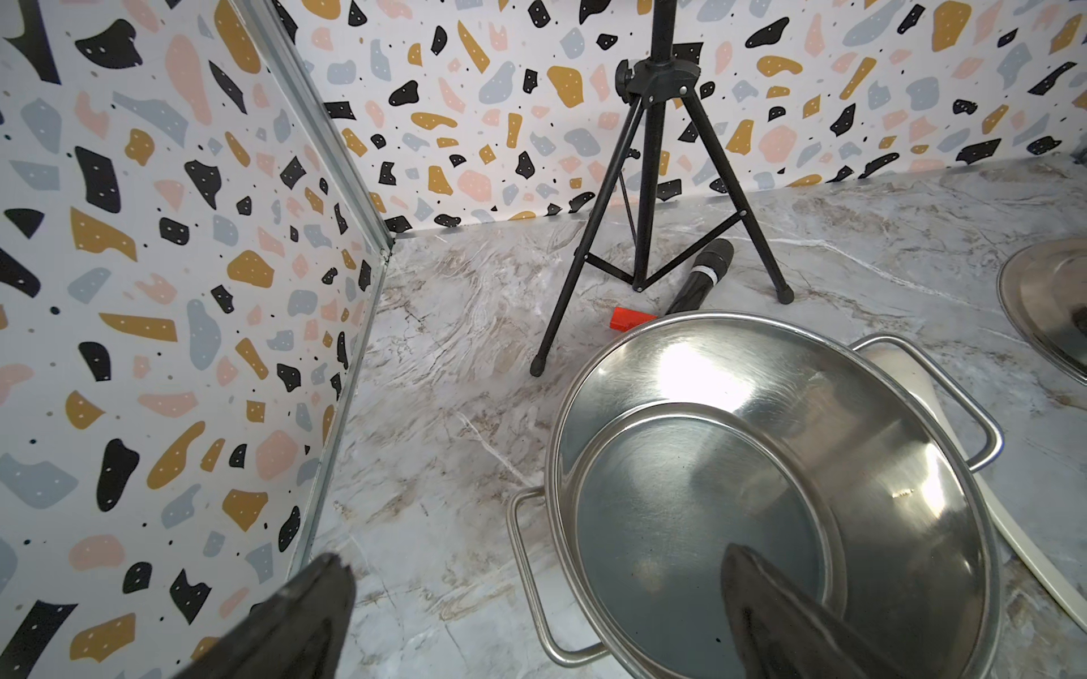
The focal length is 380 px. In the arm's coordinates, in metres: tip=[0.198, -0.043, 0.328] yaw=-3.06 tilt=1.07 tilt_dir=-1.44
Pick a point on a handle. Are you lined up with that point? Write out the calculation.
Handle: at (571, 658)
Where the gripper would land if it went straight down: (569, 616)
Offset right in the image ~ 0.004 m
Offset up in the image ~ -0.023 m
Image right, in the arm's axes = (cos(yaw), sin(yaw)) = (cos(-3.06), sin(-3.06)) = (-0.997, -0.082)
Image up, in the arm's axes = (-sin(yaw), cos(yaw)) = (0.082, -0.997)
Move = offset right * image right + offset up * image up = 0.004 * (-0.997, -0.082) + (-0.023) * (0.082, -0.997) = (-0.006, 0.023) m
New position = tip + move = (0.198, -0.043) + (-0.006, 0.023) = (0.192, -0.020) m
Distance to move = sqrt((-0.006)**2 + 0.023**2) = 0.024 m
Lined up (within 0.02 m)? 0.024 >= 0.02, so no
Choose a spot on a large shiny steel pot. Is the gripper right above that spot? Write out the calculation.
Large shiny steel pot: at (734, 432)
Where the gripper would land if it went straight down: (569, 616)
Offset right in the image ~ 0.193 m
Offset up in the image ~ 0.161 m
Image right, in the arm's axes = (cos(yaw), sin(yaw)) = (cos(-3.06), sin(-3.06)) = (-0.997, -0.082)
Image up, in the arm's axes = (-sin(yaw), cos(yaw)) = (0.082, -0.997)
Move = offset right * image right + offset up * image up = 0.193 * (-0.997, -0.082) + 0.161 * (0.082, -0.997) = (-0.179, -0.176) m
New position = tip + move = (0.198, -0.043) + (-0.179, -0.176) = (0.019, -0.219) m
Distance to move = sqrt((-0.179)**2 + (-0.176)**2) = 0.251 m
Lined up (within 0.02 m)? 0.251 >= 0.02, so no
